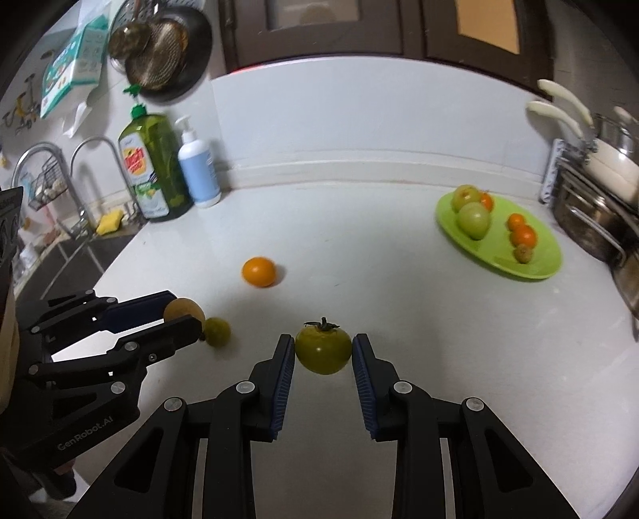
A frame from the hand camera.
1. If I'm looking through this camera, how far away is pixel <371, 88> in cm? Round it. Leave out the unit.
33
2. What is the distance between the camera and pixel <294, 212> in cm? Round it. Leave out the unit.
38
3. Please tell me the depth of pixel <330, 96> as seen from the camera. Answer in cm. Round it. Leave out the unit.
35
4. Which of these is closer to the viewer: pixel <510, 210> or pixel <332, 467>?
pixel <332, 467>
5. What's the depth to pixel <408, 237> in cm? Round it. Leave out the unit.
31
6. Need depth of pixel <505, 113> from the camera. Answer in cm. Round it. Leave out the unit.
30
7. How far off is pixel <510, 210> from pixel <505, 113> in cm? Round it. Leave out the unit.
21
